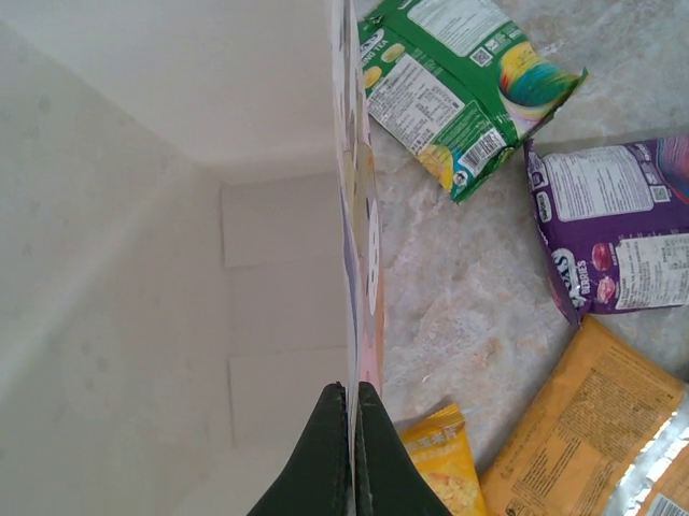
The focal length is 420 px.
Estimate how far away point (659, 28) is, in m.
0.326
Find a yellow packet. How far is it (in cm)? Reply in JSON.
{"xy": [436, 443], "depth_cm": 29.4}
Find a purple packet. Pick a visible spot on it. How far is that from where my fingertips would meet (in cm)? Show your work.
Where the fingertips would meet: pixel (349, 405), depth ≈ 9.6 cm
Purple packet: pixel (610, 204), depth ≈ 28.4 cm
Forward = object depth - fingertip depth = 28.4 - 9.6 = 18.8 cm
Right of the fingertips ≈ 18.0 cm
Down from the fingertips ≈ -7.0 cm
Straight-line distance = sqrt(forward^2 + right^2 + down^2) = sqrt(18.8^2 + 18.0^2 + (-7.0)^2) = 27.0 cm
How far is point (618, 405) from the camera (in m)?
0.279
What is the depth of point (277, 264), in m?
0.324
